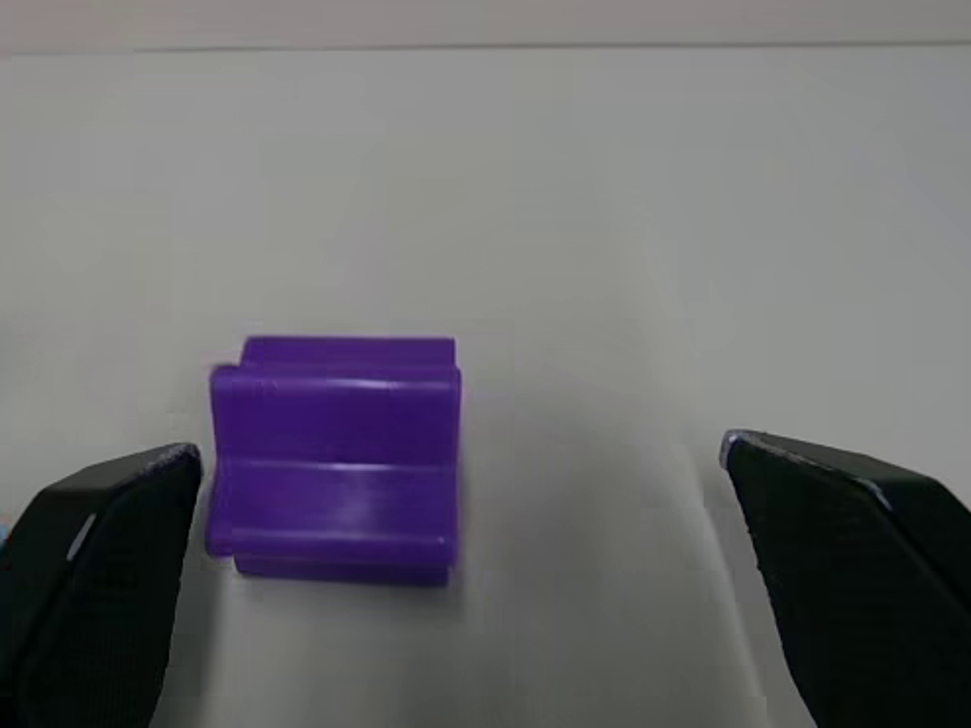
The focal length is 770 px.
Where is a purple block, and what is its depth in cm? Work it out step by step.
Pixel: (335, 427)
Edges: (331, 579), (335, 339)
Apparent size = sqrt((335 - 331)^2 + (579 - 339)^2) = 240 px
Actual size ≈ 3.0 cm
Distance from the camera = focal length * actual size / apparent size = 770 * 3.0 / 240 = 9.6 cm
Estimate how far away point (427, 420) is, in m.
0.09
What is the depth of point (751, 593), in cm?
9.8
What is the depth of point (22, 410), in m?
0.12
